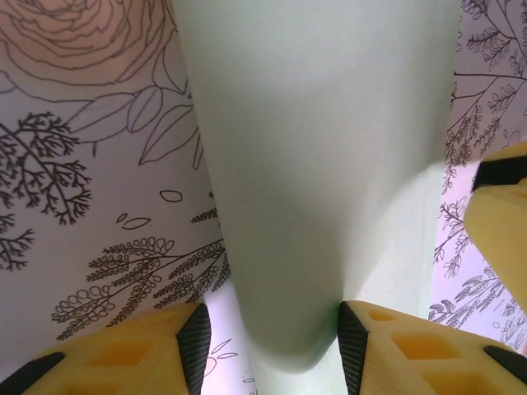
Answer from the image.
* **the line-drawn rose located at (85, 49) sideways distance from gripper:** 3.6 centimeters left
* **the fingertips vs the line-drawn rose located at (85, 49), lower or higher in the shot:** lower
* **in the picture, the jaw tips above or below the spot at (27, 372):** above
